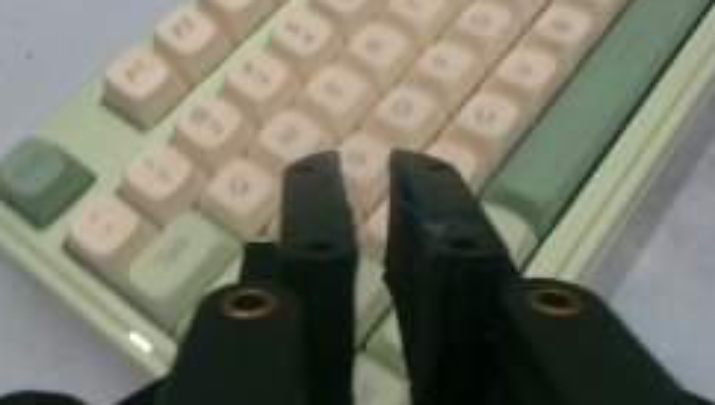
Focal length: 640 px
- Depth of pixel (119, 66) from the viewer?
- 174 mm.
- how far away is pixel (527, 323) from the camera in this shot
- 75 mm.
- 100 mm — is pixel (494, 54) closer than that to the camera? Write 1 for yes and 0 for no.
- 0
